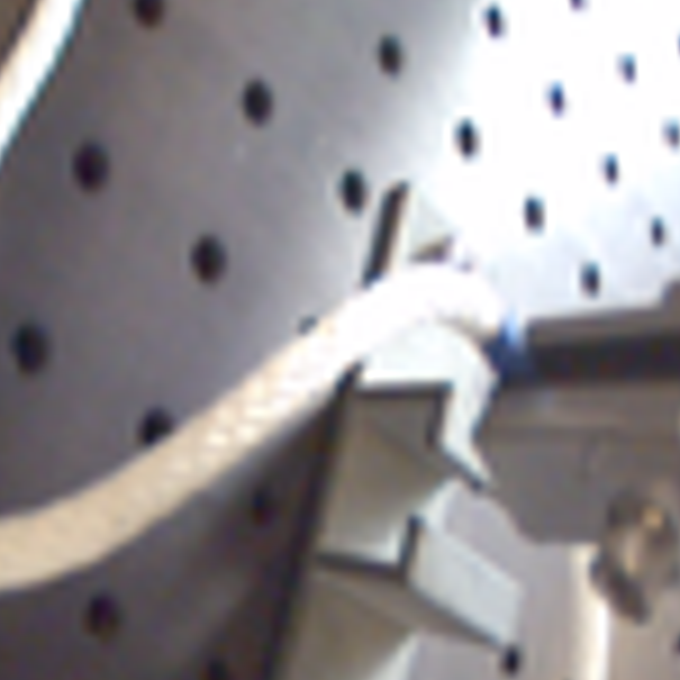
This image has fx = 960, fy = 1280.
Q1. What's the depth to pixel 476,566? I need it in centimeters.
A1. 16.2 centimeters

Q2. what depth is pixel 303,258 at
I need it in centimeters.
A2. 17.6 centimeters

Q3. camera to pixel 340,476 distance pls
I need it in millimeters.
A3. 174 millimeters

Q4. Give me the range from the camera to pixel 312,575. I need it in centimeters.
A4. 17.0 centimeters

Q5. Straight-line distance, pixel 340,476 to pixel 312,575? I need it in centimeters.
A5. 1.5 centimeters

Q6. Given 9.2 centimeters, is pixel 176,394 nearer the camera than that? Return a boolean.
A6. false

